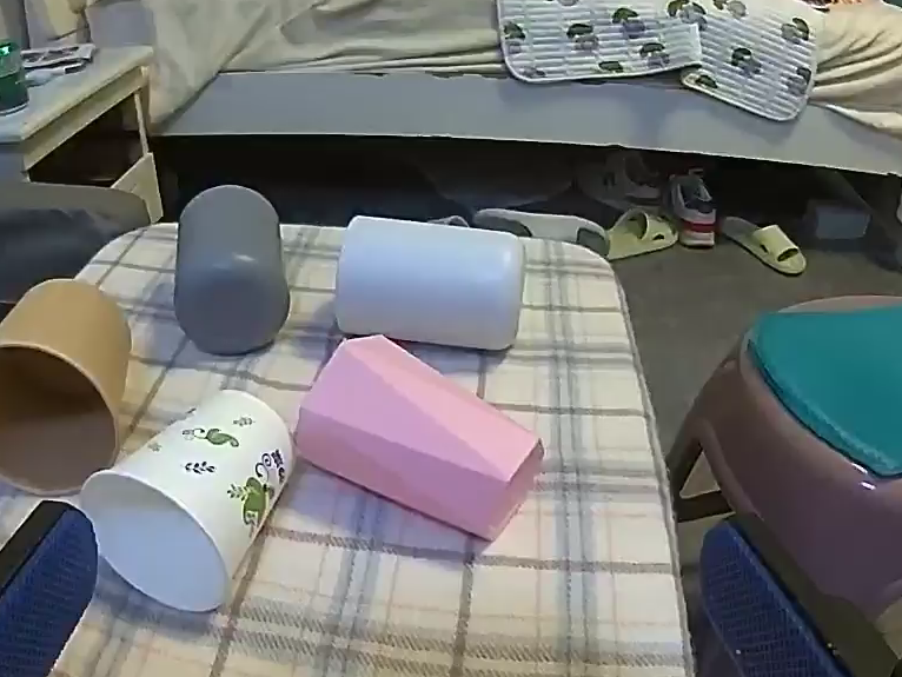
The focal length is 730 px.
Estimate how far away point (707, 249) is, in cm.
157.8
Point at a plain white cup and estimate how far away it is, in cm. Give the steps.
Location: (432, 283)
Opposite edges: (337, 274), (523, 294)
Apparent span = √((523 - 337)² + (294 - 274)²) = 187 px
True span ≈ 10.5 cm
Distance from the camera = focal length · true span / apparent span = 730 · 10.5 / 187 = 41.0 cm
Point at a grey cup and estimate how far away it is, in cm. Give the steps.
Location: (229, 271)
Opposite edges: (176, 270), (285, 270)
Apparent span = 285 - 176 = 109 px
True span ≈ 6.5 cm
Distance from the camera = focal length · true span / apparent span = 730 · 6.5 / 109 = 43.5 cm
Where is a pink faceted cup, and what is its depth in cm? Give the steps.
Location: (420, 436)
Opposite edges: (315, 380), (518, 506)
Apparent span = √((518 - 315)² + (506 - 380)²) = 239 px
True span ≈ 10.4 cm
Distance from the camera = focal length · true span / apparent span = 730 · 10.4 / 239 = 31.8 cm
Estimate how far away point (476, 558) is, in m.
0.305
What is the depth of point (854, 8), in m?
1.280
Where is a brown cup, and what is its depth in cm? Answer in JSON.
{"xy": [44, 389], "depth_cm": 38.6}
